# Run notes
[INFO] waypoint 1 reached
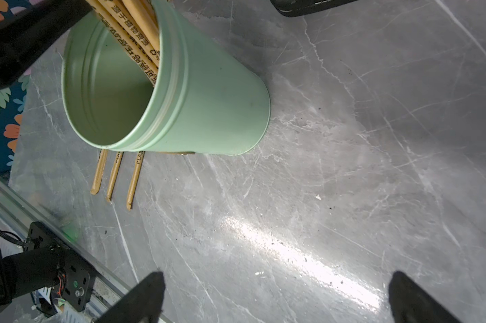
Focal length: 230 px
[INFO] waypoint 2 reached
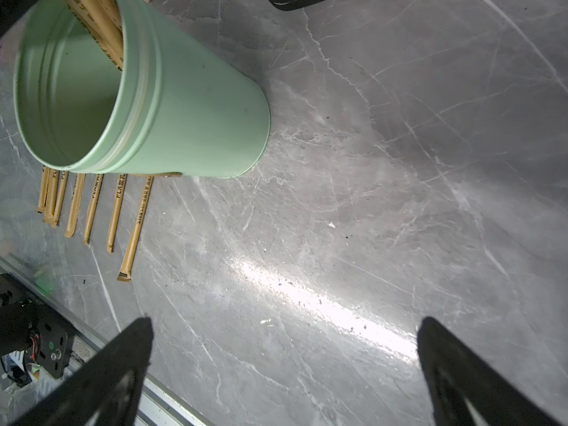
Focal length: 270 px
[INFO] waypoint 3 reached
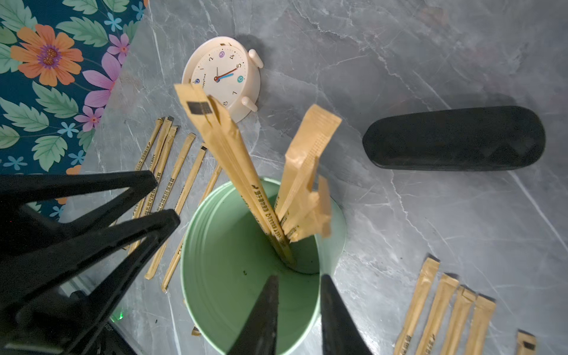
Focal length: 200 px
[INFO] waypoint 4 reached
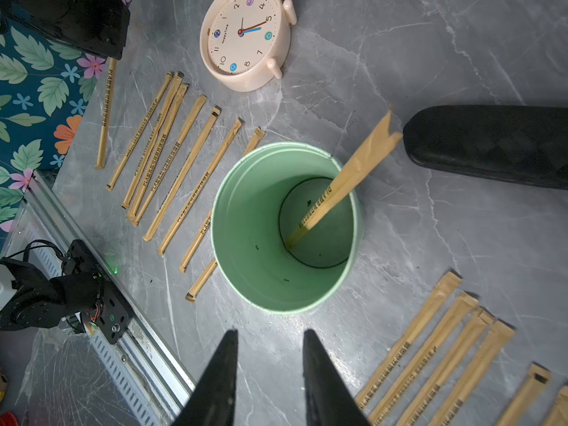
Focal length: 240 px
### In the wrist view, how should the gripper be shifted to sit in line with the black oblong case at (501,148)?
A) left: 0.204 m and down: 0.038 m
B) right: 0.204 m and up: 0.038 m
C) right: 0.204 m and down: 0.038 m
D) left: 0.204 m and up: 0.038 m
B) right: 0.204 m and up: 0.038 m

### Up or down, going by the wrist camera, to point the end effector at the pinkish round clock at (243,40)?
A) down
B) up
B) up

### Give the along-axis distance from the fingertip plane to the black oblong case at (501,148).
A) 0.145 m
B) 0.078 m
A) 0.145 m

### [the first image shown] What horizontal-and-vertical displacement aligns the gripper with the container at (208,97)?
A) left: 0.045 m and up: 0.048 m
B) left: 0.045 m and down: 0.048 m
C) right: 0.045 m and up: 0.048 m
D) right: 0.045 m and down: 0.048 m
A) left: 0.045 m and up: 0.048 m

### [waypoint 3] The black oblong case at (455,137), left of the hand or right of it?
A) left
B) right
B) right

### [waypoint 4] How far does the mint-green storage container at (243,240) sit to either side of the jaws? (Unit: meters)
Left: 0.018 m

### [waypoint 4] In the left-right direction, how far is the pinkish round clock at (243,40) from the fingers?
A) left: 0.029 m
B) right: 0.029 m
A) left: 0.029 m

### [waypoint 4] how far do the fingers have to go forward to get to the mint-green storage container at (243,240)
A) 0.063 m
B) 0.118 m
B) 0.118 m

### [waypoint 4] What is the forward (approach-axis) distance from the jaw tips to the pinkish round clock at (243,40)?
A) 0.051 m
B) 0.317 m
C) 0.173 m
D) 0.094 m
B) 0.317 m

